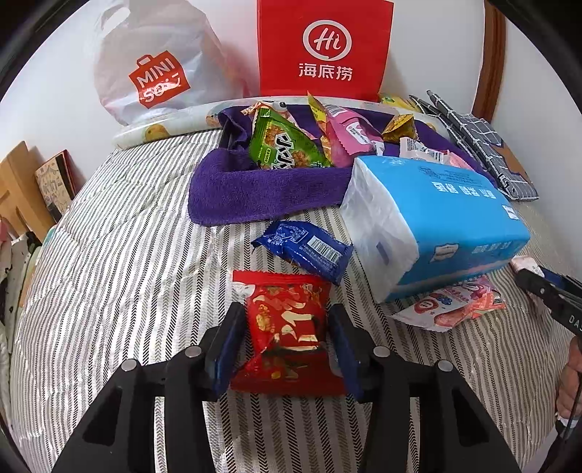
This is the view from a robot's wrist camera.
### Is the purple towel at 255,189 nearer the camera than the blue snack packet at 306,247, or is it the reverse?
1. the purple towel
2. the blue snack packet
2. the blue snack packet

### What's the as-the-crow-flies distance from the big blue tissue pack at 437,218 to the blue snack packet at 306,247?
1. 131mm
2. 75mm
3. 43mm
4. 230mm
2. 75mm

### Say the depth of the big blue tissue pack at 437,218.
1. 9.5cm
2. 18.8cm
1. 9.5cm

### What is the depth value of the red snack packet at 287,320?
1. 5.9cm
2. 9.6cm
2. 9.6cm

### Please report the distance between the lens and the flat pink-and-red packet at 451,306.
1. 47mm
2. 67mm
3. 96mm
3. 96mm

